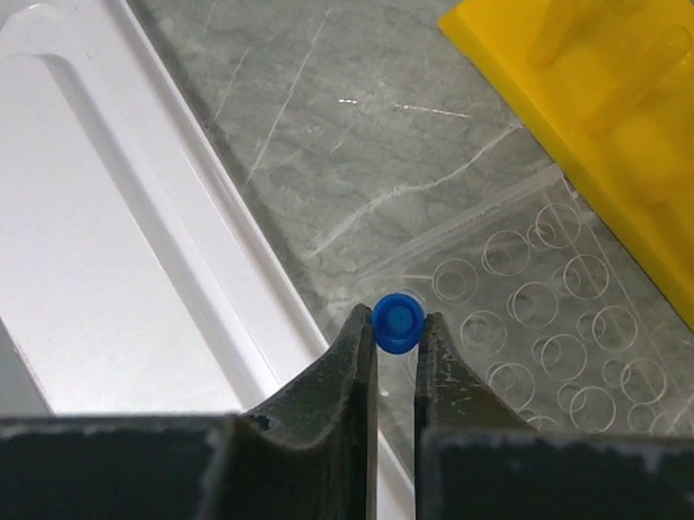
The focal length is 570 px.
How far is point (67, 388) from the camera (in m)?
0.193
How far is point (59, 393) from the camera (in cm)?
19.3
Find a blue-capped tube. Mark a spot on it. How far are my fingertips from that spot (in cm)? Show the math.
Where the fingertips would meet: pixel (405, 323), depth ≈ 14.9 cm
Blue-capped tube: pixel (397, 322), depth ≈ 13.3 cm
Forward = object depth - fingertip depth = 13.3 - 14.9 = -1.6 cm
Right of the fingertips ≈ -0.1 cm
Down from the fingertips ≈ -0.2 cm
Straight-line distance = sqrt(forward^2 + right^2 + down^2) = sqrt((-1.6)^2 + (-0.1)^2 + (-0.2)^2) = 1.6 cm
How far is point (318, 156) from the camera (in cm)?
21.6
